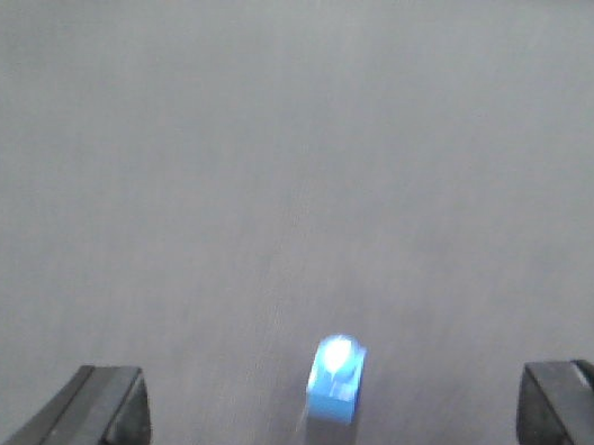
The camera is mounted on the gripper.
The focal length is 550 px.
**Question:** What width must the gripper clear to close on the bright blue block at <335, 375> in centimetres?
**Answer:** Around 3.3 cm, I'd say.

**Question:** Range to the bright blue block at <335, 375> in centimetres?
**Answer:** 35.7 cm or so.

